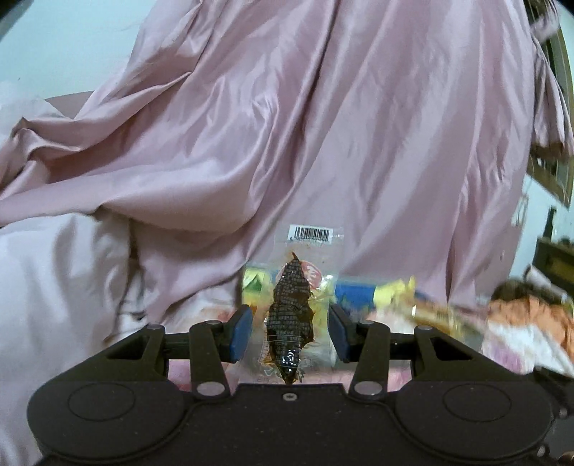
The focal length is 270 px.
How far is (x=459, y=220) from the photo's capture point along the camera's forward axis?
2.242ft

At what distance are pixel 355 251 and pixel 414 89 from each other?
0.406 meters

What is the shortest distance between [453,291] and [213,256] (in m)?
0.674

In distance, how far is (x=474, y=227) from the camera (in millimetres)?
641

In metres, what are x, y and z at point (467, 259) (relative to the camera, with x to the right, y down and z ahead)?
(0.516, 0.034, 0.658)

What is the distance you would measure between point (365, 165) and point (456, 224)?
380mm

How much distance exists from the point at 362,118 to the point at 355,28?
217mm

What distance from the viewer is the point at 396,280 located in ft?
2.144

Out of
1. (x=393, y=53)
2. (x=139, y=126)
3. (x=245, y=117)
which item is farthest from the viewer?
(x=393, y=53)

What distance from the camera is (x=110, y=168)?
328mm

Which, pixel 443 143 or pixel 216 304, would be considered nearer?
pixel 216 304

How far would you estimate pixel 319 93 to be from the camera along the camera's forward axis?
39.6 centimetres

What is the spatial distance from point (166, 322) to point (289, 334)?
0.263m

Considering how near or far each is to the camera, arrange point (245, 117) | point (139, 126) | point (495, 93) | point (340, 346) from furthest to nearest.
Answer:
point (495, 93)
point (245, 117)
point (139, 126)
point (340, 346)

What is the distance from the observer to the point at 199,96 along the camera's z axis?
1.205 ft

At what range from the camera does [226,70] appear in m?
0.380

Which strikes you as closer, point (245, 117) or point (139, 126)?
point (139, 126)

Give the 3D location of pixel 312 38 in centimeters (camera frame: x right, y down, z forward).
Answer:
(4.3, -40.5, 40.0)

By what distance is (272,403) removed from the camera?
55 millimetres

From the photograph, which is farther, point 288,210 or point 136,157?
point 288,210

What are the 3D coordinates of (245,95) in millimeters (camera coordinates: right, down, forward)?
(-77, -263, 404)

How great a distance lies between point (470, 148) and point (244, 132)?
0.650 meters

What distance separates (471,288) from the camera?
72.6cm
